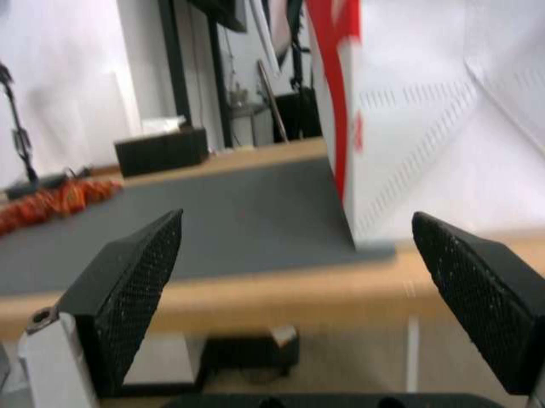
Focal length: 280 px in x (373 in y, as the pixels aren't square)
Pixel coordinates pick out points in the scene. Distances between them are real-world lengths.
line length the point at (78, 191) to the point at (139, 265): 577 mm
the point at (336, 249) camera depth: 252 mm
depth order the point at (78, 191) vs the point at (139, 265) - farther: The point at (78, 191)
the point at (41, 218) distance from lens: 490 mm
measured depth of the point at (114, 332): 73 mm
